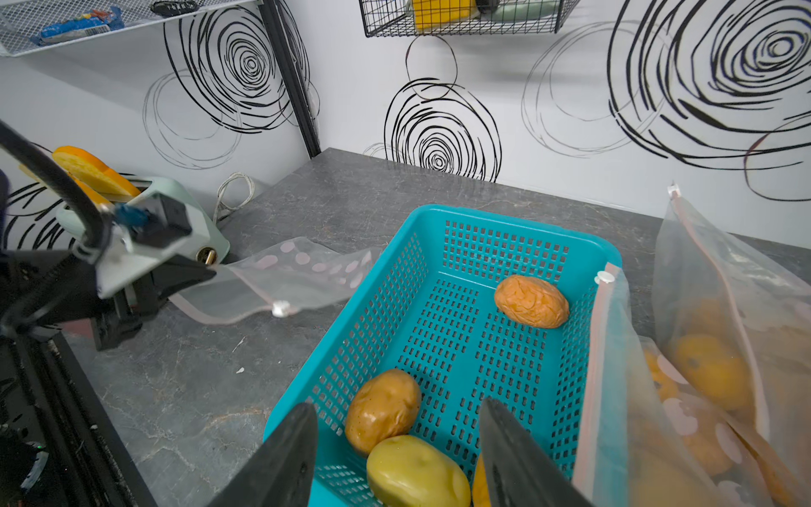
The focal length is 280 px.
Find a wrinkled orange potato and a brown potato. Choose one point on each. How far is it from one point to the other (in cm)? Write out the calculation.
Wrinkled orange potato: pixel (530, 300), depth: about 36.0 cm
Brown potato: pixel (382, 409), depth: about 28.9 cm
Offset in the image plane: about 20.6 cm
Depth offset = 36.0 - 28.9 = 7.1 cm
Distance = sqrt(offset in the image plane^2 + depth offset^2) = sqrt(20.6^2 + 7.1^2) = 21.8 cm
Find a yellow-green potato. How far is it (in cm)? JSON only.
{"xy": [417, 474], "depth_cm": 23.9}
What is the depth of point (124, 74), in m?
0.528
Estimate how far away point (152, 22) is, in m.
0.473
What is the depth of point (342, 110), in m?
0.791
